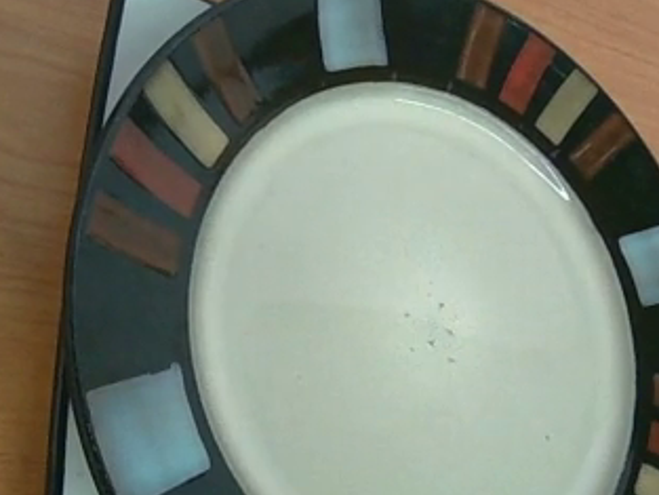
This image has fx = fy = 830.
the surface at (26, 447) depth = 21.6 centimeters
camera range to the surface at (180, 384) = 20.1 centimeters
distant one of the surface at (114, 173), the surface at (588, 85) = The surface at (588, 85)
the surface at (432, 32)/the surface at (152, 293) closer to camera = The surface at (152, 293)
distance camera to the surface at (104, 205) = 19.5 centimeters
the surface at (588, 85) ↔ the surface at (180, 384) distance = 18.0 centimeters
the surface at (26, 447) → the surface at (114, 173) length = 7.7 centimeters
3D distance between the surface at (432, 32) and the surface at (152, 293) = 12.8 centimeters
